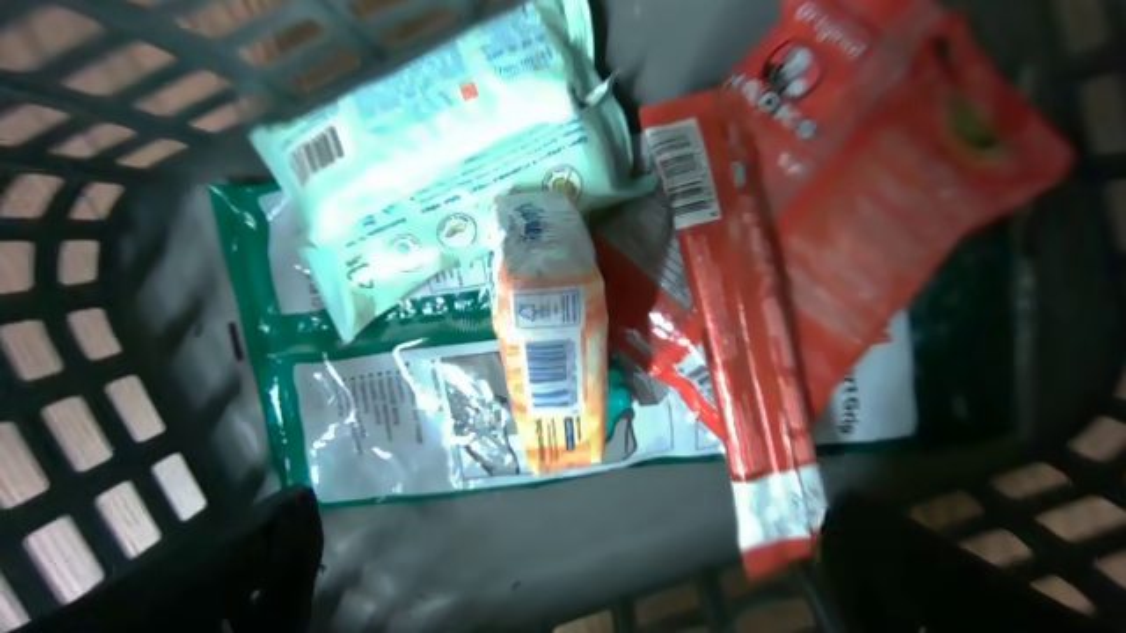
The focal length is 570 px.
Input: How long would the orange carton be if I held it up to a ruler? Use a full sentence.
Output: In the real world, the longest dimension of the orange carton is about 8.7 cm.
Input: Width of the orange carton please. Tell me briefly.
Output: The orange carton has a width of 2.9 cm.
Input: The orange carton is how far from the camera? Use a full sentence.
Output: The image puts the orange carton at a depth of 14.6 cm.
